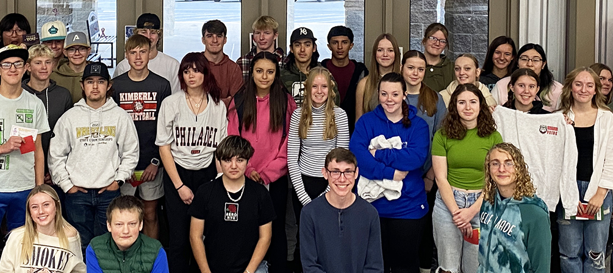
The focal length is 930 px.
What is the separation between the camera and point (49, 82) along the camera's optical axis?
5803 millimetres

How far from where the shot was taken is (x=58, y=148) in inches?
216

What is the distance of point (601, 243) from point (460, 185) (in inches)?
40.4

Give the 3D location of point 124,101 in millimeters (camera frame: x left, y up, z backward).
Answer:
(1150, 222, -5808)

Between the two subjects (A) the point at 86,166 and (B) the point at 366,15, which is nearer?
(A) the point at 86,166

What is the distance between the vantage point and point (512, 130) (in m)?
5.60

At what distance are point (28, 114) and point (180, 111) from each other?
0.90m

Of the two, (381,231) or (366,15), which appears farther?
(366,15)

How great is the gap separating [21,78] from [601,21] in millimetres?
4499

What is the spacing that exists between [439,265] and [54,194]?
2.26m

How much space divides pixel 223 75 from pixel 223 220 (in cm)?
132

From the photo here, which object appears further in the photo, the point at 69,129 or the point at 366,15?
the point at 366,15

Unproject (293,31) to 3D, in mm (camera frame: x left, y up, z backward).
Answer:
(95, 755, -6731)

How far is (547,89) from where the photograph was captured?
6.11 meters

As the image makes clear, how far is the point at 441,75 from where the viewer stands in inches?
256

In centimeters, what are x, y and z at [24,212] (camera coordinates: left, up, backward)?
(165, -44, -531)

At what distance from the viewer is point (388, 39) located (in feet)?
20.0

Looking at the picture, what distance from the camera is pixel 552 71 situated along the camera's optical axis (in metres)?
7.57

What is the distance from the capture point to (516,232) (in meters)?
4.44

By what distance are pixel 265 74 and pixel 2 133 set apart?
5.24ft

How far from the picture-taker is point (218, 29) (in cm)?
622
